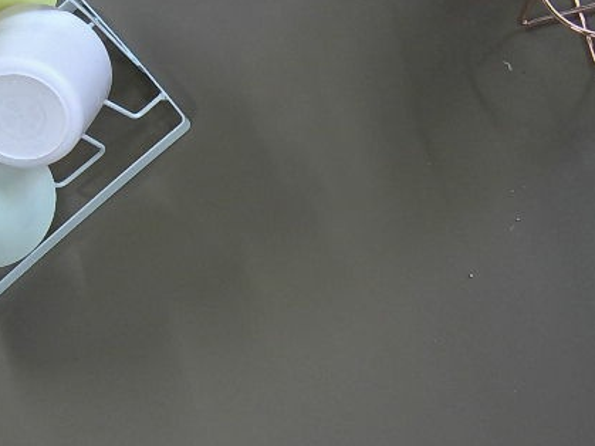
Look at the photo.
Of pixel column 9, row 68 and pixel column 68, row 314, the one with the larger depth is pixel column 68, row 314.
Pixel column 277, row 331 appears at a camera distance of 44.5 cm.
Pixel column 554, row 16 lies at a distance from pixel column 68, row 314 of about 39.3 cm.
Pixel column 43, row 307 appears at a camera distance of 46.7 cm.
Relative to the camera, pixel column 118, row 30 sits at a depth of 48.7 cm.
